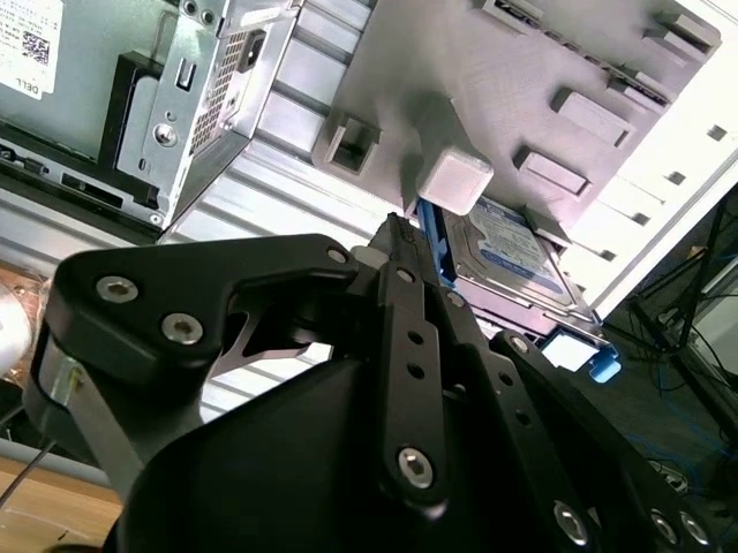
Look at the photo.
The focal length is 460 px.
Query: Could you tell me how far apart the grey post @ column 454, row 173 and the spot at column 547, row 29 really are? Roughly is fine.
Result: 149 millimetres
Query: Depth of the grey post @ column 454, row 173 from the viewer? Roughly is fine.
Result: 215 millimetres
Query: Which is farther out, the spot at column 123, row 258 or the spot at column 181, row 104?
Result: the spot at column 181, row 104
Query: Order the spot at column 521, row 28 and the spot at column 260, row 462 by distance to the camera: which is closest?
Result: the spot at column 260, row 462
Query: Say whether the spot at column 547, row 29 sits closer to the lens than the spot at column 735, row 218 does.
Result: yep
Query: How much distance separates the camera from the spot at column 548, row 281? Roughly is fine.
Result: 277 millimetres
